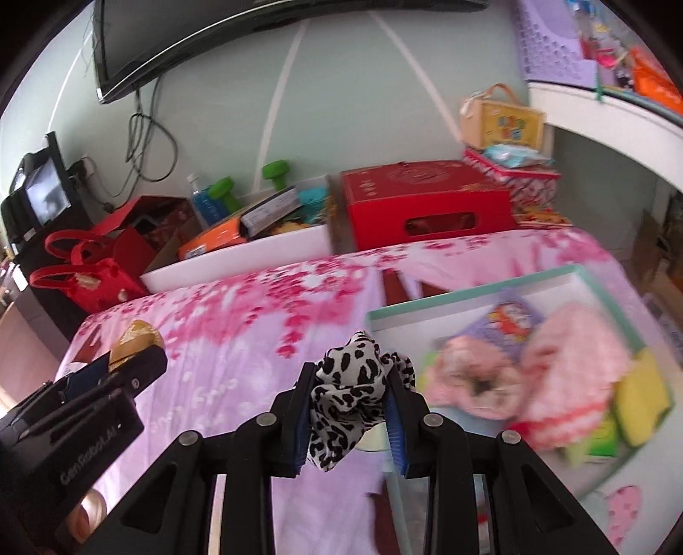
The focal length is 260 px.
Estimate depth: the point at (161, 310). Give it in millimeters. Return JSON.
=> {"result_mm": 378}
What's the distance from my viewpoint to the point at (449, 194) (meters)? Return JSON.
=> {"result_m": 0.424}
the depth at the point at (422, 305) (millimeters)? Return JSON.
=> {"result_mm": 262}
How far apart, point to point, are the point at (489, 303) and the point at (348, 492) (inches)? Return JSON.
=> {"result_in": 9.3}
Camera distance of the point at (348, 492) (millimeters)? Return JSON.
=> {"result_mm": 162}
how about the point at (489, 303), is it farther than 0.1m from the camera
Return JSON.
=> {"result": true}
